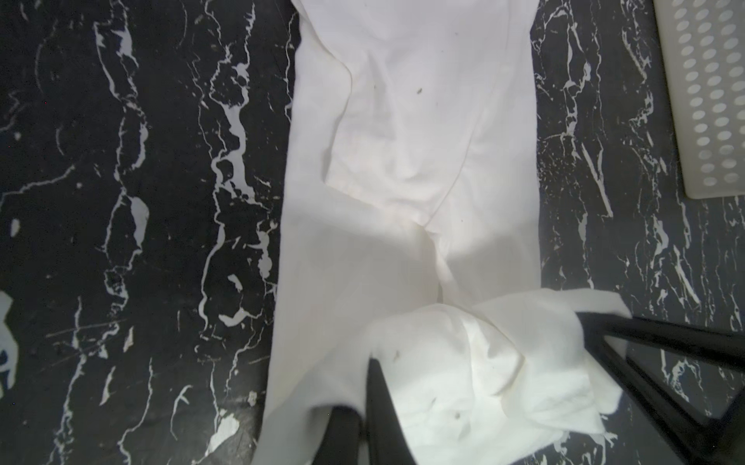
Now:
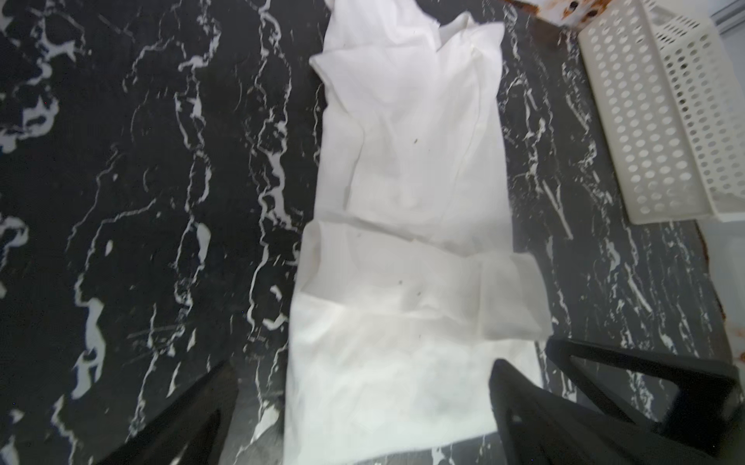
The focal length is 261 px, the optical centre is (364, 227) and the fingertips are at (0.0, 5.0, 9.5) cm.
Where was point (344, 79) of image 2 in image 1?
[322, 2]
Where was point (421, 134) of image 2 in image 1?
[428, 82]
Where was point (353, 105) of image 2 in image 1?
[335, 41]
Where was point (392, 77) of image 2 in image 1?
[390, 4]
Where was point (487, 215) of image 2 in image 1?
[507, 188]
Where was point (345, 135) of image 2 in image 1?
[326, 82]
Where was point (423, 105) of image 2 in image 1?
[431, 42]
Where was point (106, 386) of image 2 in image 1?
[23, 394]
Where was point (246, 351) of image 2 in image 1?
[198, 352]
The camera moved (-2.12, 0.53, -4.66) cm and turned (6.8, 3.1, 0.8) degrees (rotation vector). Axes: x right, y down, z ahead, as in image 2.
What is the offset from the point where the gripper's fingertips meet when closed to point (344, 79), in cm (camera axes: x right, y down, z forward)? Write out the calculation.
Match in image 1: (322, 2)
Lens distortion: small
With the camera's turn undone = (322, 2) rotated by (-6.8, -3.1, -0.8) degrees = (309, 50)
Shift in x = 309 - 344 = -35 px
Pixels from centre = 309 - 364 = -55 px
Depth = (focal length × move right - pixels from centre × move ahead) / shift = (261 × (-2.12) - (-55) × (-4.66)) / (-35) = (-553.32 - 256.3) / (-35) = -809.62 / (-35) = 23.1 cm
Right of the camera ≈ -1.8 cm
Down from the camera ≈ -12.2 cm
Offset = (right, down, depth) - fingertips = (-1.8, -12.2, 23.1) - (0.0, 5.0, 9.5) = (-1.8, -17.2, 13.6) cm
Between the fingers? no
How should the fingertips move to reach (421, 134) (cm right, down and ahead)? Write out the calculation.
Match in image 1: (428, 82)
Lens distortion: small
With the camera's turn undone = (428, 82) rotated by (-6.8, -3.1, -0.8) degrees = (408, 121)
Shift in x = 408 - 421 = -13 px
Pixels from centre = 408 - 364 = 44 px
Depth = (focal length × move right - pixels from centre × move ahead) / shift = (261 × (-2.12) - 44 × (-4.66)) / (-13) = (-553.32 - (-205.04)) / (-13) = -348.28 / (-13) = 26.8 cm
Right of the camera ≈ 5.9 cm
Down from the camera ≈ -8.9 cm
Offset = (right, down, depth) - fingertips = (5.9, -8.9, 26.8) - (0.0, 5.0, 9.5) = (5.9, -13.9, 17.3) cm
Between the fingers? no
